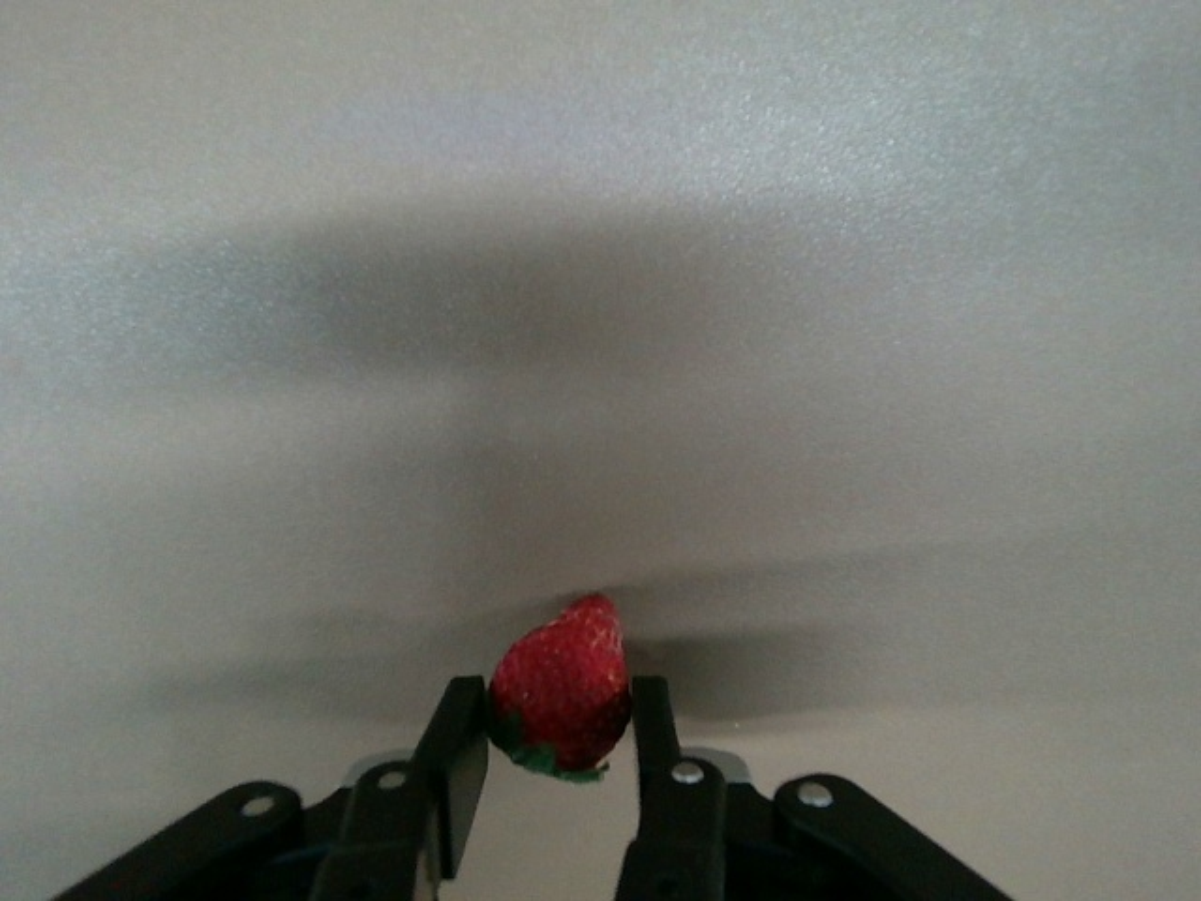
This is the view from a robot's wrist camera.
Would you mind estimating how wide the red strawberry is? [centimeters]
Around 3 cm, I'd say.
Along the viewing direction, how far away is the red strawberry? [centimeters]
I'd say 14 cm.
